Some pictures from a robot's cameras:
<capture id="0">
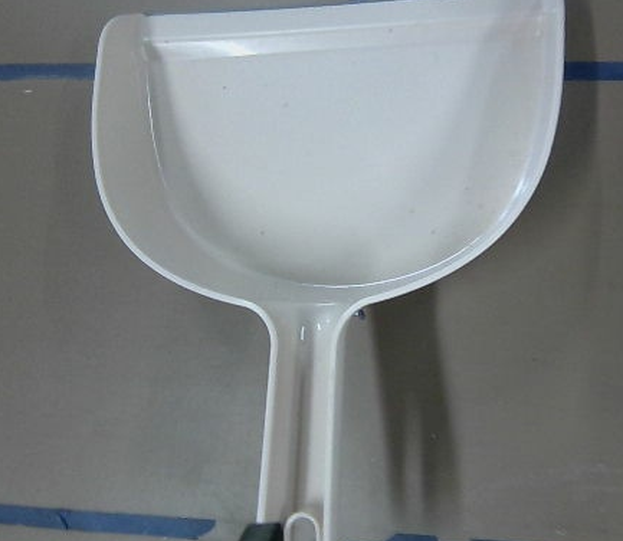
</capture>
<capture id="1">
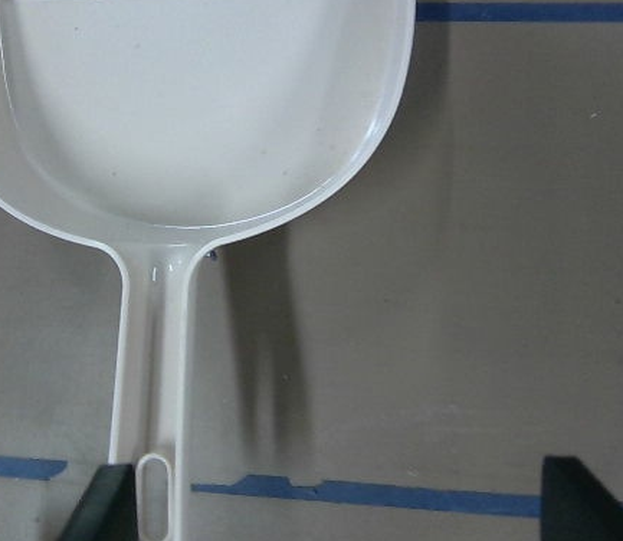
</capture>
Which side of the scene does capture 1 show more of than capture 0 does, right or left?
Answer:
Right
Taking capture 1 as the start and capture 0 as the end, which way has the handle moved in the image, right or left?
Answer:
Right
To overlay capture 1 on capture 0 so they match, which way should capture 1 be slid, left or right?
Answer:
Right
